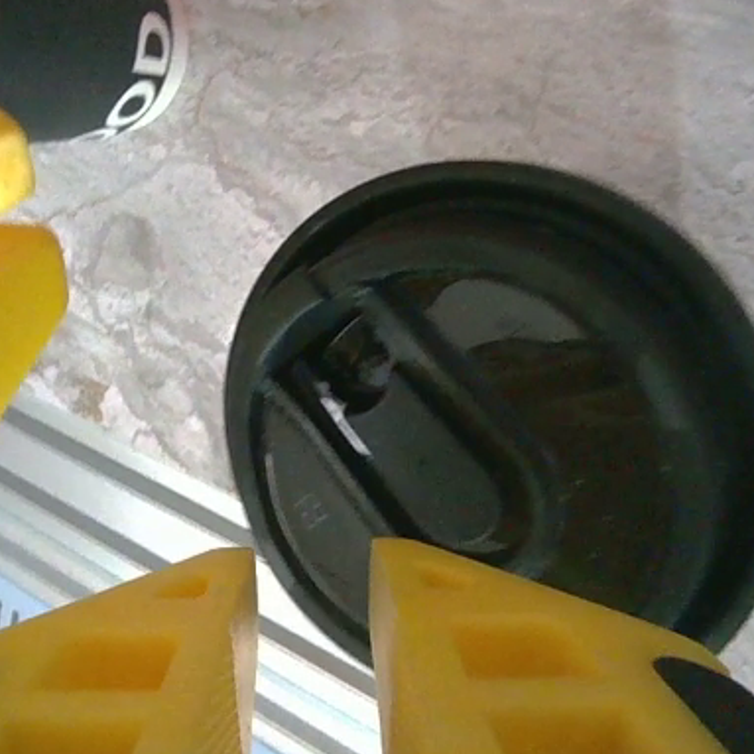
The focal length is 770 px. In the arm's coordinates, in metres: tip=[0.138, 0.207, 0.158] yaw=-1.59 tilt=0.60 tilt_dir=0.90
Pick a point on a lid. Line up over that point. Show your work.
Lid: at (510, 406)
Where the gripper would land: (384, 516)
Offset right in the picture ≈ 0.018 m
Offset up in the picture ≈ 0.017 m
Picture right, in the arm's axes = (cos(yaw), sin(yaw)) = (cos(-1.59), sin(-1.59)) = (-0.019, -1.000)
Picture up, in the arm's axes = (-sin(yaw), cos(yaw)) = (1.000, -0.019)
Move = offset right · picture right + offset up · picture up = 0.018 · (-0.019, -1.000) + 0.017 · (1.000, -0.019) = (0.017, -0.018) m
Target = tip + move = (0.138, 0.207) + (0.017, -0.018) = (0.155, 0.189) m
Distance to move = √(0.017² + (-0.018)²) = 0.025 m
Lined up already (within 0.02 m)? 0.025 ≥ 0.02, so no
